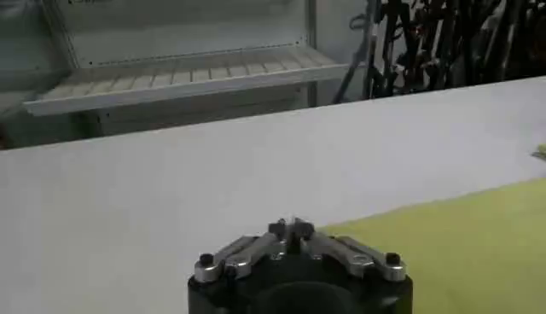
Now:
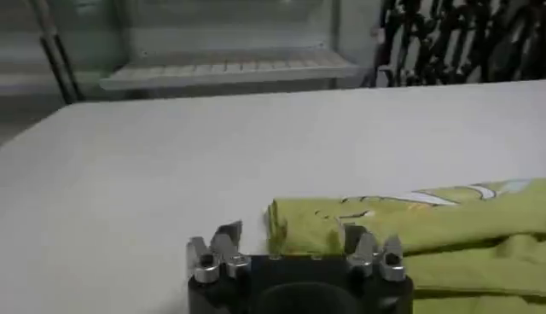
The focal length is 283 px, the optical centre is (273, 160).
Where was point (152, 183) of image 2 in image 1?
out of view
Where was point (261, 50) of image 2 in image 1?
[229, 52]
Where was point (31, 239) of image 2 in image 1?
out of view
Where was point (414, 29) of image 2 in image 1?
[399, 20]
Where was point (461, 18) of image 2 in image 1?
[443, 6]
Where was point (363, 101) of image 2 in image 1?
[392, 120]
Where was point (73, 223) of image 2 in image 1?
out of view
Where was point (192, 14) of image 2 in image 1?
[142, 14]
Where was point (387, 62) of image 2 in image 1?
[372, 57]
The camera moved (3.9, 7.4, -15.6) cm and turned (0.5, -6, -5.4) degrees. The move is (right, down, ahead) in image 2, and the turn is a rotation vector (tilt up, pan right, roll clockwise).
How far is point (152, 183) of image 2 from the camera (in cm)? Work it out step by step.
In image 1: out of view, so can't triangulate
Depth by eye ≈ 31.8 cm
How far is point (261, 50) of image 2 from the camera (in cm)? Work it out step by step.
In image 1: (229, 52)
Lens distortion: small
Corrected for the turn = (229, 52) rotated by (-0.5, 6, 5.4) degrees = (269, 54)
Shift in x = 269 − 261 = 8 px, too small to triangulate
Depth by eye ≈ 125.5 cm
